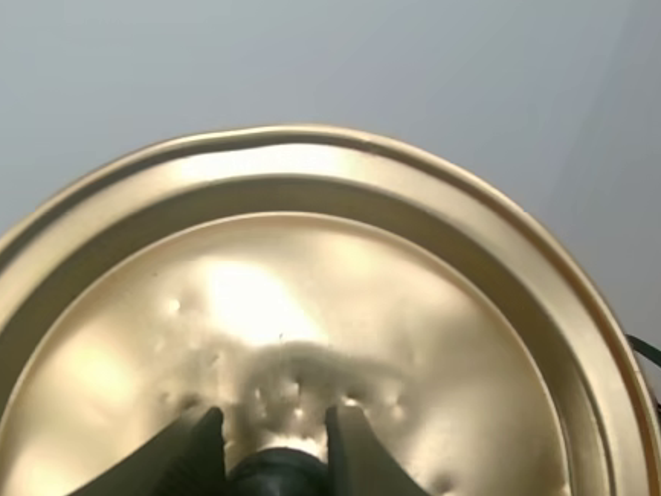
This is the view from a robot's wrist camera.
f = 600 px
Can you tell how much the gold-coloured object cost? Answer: No, I can't tell its price from a photo.
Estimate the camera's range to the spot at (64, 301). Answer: Approx. 13.9cm.
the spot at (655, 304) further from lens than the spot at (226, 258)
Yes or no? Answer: Yes.
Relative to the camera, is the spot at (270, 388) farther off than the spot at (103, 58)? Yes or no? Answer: No.
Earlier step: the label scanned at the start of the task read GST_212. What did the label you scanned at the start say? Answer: GST_212
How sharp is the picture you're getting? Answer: It's a little soft and grainy, though the main shapes are still clear.
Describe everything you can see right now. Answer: A large, round, gold-coloured metal object with a raised rim and small dents fills most of the view, against a plain grey-white surface. Dark gripper fingers reach in from the bottom with a dark rounded shape between them, and a bit of something thin and black shows at the right edge.
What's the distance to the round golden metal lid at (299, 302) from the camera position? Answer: Approx. 14.2cm.
